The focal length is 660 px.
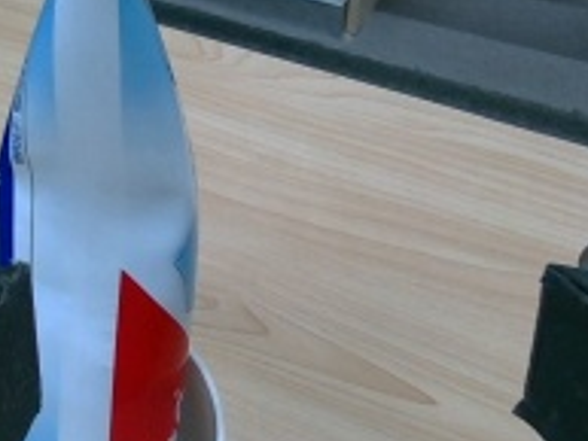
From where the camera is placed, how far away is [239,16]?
1686mm

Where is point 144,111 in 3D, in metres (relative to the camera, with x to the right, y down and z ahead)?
(-0.027, -0.020, 0.120)

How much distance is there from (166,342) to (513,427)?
0.558ft

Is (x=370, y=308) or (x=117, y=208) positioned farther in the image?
(x=370, y=308)

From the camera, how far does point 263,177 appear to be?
0.35 m

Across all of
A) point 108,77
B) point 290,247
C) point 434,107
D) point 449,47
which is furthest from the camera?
point 449,47

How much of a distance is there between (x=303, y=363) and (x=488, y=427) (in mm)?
74

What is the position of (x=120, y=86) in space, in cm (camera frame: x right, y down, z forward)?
(-3.1, -2.4, 11.6)

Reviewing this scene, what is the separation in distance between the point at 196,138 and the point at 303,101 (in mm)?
69

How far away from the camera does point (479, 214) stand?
336 mm

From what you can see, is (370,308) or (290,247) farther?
(290,247)

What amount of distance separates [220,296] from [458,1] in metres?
1.65

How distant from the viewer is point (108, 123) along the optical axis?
4.63 inches

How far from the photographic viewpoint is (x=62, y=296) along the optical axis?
0.13m

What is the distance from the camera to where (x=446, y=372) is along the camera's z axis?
10.67 inches

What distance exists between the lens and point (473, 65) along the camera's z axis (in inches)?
61.68

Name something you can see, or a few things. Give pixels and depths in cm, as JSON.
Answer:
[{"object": "tube", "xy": [108, 241], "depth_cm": 12.4}]

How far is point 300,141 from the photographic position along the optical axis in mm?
371
